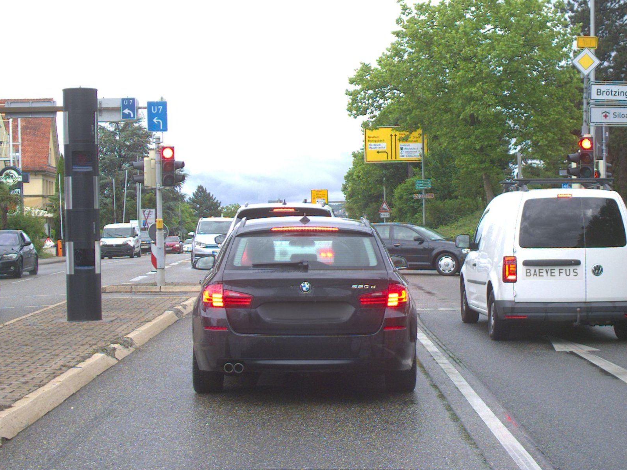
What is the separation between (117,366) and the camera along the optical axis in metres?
13.1

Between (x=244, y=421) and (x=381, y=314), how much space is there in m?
1.31

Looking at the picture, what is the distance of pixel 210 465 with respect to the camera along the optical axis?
27.0ft

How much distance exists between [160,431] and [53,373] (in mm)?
2492

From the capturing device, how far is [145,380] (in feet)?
40.5

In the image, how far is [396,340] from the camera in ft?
33.5

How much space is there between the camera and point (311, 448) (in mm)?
8709

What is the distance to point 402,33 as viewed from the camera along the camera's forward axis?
61649 millimetres

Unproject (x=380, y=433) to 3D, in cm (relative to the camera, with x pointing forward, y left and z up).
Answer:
(931, -47, -137)

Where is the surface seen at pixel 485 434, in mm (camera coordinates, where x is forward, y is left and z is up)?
(9345, -1200, -1382)

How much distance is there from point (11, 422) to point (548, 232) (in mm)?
7862

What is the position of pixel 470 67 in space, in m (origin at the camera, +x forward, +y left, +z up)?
(61.85, -7.22, 7.67)

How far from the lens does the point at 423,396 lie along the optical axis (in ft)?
36.3

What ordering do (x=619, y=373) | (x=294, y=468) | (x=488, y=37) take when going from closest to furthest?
1. (x=294, y=468)
2. (x=619, y=373)
3. (x=488, y=37)

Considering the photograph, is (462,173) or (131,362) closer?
(131,362)

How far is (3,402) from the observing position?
10.2m

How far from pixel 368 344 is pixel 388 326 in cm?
23

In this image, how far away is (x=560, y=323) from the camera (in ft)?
49.6

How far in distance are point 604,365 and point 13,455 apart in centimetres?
698

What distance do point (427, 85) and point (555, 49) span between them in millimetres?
5754

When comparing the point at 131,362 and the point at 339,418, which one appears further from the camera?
the point at 131,362

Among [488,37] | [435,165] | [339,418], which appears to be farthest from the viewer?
[435,165]

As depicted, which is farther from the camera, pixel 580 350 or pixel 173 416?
pixel 580 350
